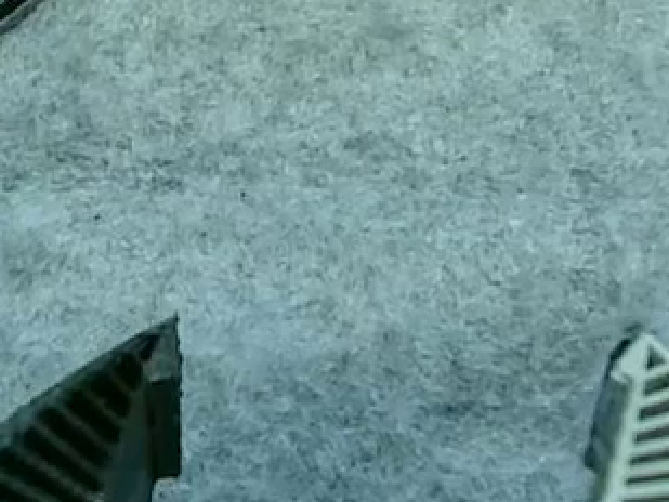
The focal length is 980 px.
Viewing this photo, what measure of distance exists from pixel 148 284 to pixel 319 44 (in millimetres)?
69

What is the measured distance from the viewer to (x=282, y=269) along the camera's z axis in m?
0.207

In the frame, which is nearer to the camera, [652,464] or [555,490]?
[652,464]

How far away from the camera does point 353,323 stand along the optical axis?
0.666 feet

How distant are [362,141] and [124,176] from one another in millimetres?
54

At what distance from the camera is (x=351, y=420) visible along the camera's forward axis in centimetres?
19.7

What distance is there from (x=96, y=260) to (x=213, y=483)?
0.053m

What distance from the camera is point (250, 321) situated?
0.664ft

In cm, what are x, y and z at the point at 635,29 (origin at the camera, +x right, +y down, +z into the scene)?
(6.8, -5.1, 23.0)

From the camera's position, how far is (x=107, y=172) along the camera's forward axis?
0.215 m

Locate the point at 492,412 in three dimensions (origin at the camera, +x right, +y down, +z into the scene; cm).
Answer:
(3.1, 3.2, 19.9)

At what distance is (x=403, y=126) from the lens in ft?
0.720

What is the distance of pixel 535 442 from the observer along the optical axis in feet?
0.647

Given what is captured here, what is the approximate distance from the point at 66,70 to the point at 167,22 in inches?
1.04

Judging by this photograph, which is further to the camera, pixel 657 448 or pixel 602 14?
pixel 602 14

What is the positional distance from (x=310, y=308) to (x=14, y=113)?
8.2 centimetres

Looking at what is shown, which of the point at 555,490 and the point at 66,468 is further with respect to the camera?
the point at 555,490

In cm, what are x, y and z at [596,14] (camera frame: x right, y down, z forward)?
(6.0, -5.5, 23.1)

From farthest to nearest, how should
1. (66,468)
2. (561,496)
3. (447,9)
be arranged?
(447,9) → (561,496) → (66,468)

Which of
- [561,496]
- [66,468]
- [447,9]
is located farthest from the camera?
[447,9]

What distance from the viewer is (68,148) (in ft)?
0.708

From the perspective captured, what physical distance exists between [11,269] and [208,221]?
43 mm

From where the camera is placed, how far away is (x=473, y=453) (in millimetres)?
196
